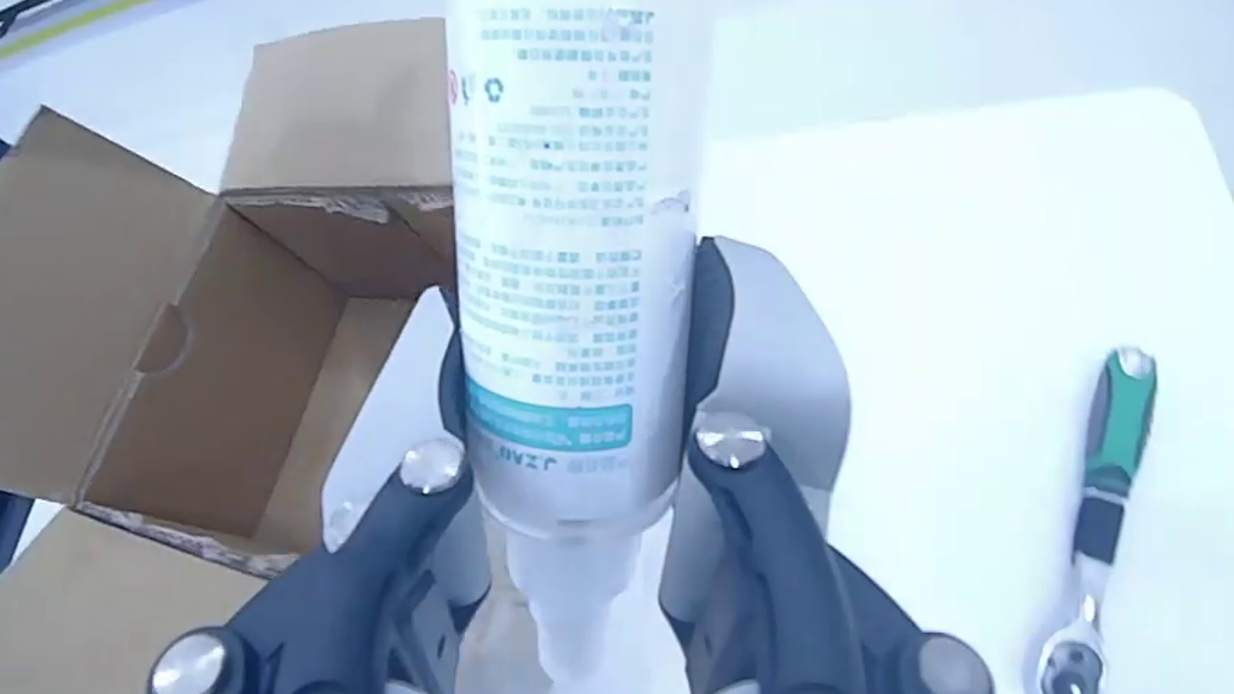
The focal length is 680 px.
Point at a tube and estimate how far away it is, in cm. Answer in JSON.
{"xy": [581, 10], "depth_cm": 8.1}
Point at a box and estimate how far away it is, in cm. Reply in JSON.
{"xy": [165, 358], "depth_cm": 46.0}
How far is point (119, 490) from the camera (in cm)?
42.1
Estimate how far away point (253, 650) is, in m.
0.071
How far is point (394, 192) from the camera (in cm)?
41.4
